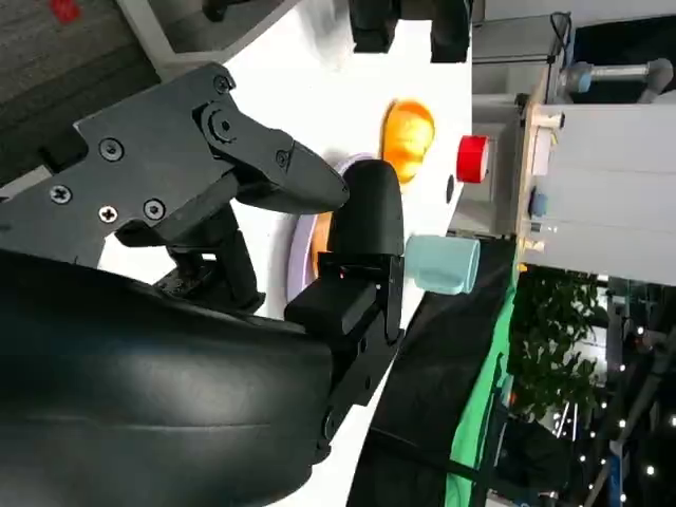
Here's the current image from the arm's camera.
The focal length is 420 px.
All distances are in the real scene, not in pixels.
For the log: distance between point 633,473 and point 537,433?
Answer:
Around 237cm.
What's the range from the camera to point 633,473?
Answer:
About 455cm.
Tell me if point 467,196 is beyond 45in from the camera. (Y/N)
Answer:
Y
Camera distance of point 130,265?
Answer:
Approximately 20cm.
